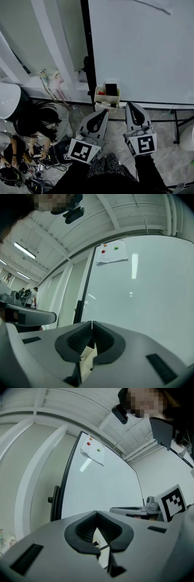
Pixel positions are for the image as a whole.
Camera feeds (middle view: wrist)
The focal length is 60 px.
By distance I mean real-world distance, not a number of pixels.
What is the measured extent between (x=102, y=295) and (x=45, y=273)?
12.597 ft

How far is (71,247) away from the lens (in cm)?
151.0

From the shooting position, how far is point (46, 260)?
1.870m

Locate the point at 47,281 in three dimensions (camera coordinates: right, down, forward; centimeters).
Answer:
(-256.5, -51.6, 233.7)

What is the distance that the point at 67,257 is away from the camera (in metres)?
1.677

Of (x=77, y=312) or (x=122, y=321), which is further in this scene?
(x=77, y=312)

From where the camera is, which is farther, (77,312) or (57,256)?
(57,256)

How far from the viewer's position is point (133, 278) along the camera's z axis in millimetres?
221

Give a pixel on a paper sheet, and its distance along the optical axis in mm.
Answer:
(112, 252), 354 mm

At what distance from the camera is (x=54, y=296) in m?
1.265

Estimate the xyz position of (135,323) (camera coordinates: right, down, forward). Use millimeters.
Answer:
(127, 105, 156)

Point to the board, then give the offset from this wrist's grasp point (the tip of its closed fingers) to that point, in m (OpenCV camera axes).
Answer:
[145,296], offset (0.190, -0.037, 0.070)

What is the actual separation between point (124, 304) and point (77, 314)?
21.8 centimetres

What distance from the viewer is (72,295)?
1.237 meters

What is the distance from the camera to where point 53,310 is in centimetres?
111.8

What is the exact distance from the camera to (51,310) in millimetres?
1097

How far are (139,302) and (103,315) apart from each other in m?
0.144

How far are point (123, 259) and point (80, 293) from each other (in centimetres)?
66.6
